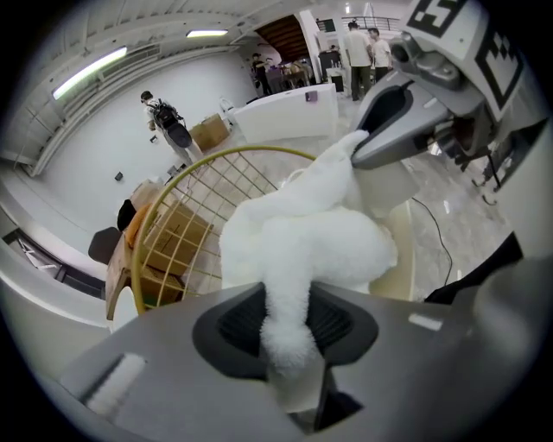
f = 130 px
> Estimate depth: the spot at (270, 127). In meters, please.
1.631 m
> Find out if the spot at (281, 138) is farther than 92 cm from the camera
yes
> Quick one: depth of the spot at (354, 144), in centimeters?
11.6 cm
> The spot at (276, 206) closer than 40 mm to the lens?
no
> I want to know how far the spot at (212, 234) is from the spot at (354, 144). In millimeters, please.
1221 mm
